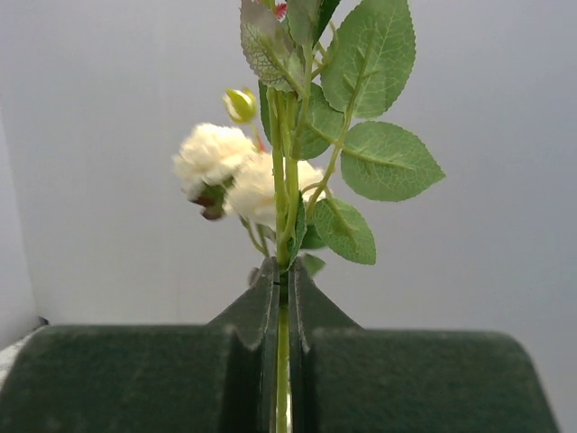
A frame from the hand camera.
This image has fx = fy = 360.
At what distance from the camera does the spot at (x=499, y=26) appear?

42.5 centimeters

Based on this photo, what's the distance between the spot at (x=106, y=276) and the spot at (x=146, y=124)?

33.8 centimeters

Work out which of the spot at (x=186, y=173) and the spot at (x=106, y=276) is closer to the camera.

the spot at (x=186, y=173)

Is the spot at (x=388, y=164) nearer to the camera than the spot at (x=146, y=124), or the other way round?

the spot at (x=388, y=164)

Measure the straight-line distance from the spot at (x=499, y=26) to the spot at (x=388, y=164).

41.8 centimeters

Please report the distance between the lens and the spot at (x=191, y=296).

67.3 centimeters

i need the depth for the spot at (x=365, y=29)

12.3 centimeters

